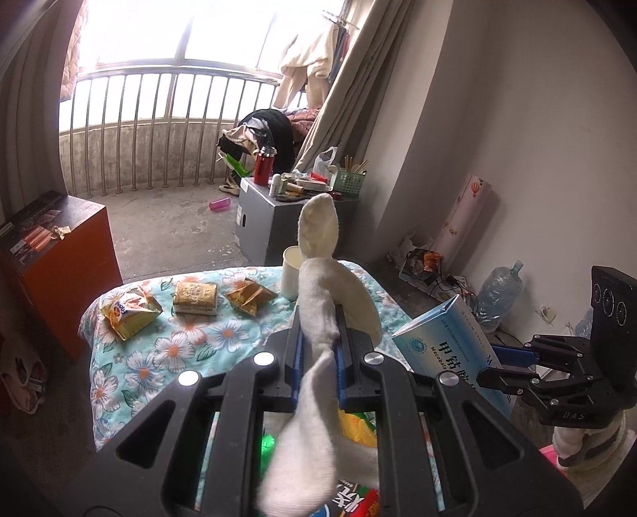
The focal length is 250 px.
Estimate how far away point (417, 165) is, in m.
1.31
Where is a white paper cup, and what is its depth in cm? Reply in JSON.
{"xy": [293, 257], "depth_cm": 42.5}
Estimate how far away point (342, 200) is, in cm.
126.0
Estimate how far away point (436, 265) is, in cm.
137.0
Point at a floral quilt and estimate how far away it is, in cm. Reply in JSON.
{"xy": [129, 372], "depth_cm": 22.6}
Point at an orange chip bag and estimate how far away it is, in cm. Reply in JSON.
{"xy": [129, 313], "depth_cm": 27.7}
